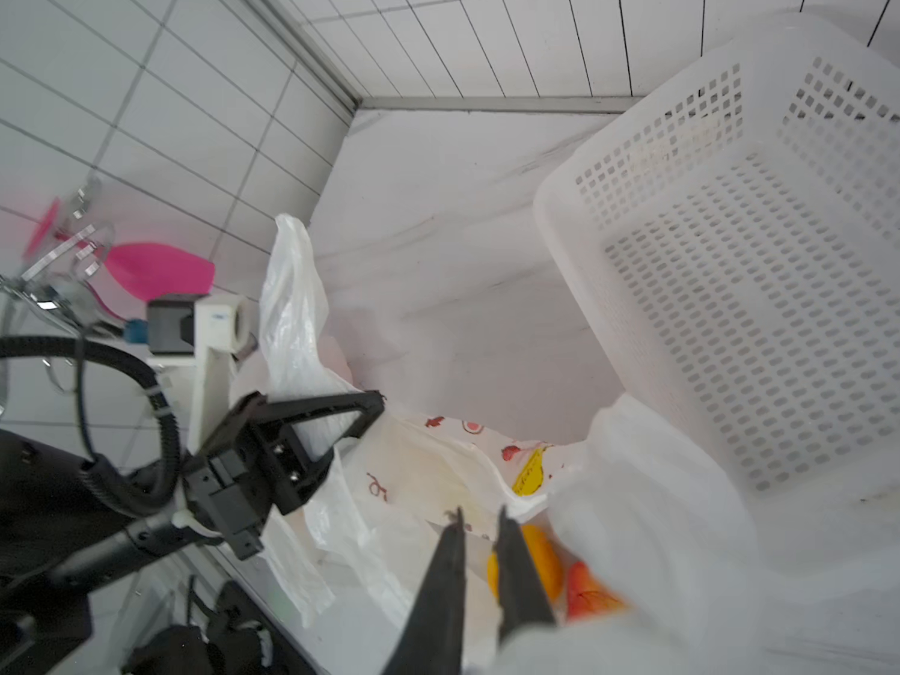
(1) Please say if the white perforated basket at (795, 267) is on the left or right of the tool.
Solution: Right.
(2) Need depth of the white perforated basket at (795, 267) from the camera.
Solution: Approximately 37.8 centimeters.
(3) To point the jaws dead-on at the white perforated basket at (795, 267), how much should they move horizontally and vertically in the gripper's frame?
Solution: Right: 29.2 centimeters, down: 4.4 centimeters.
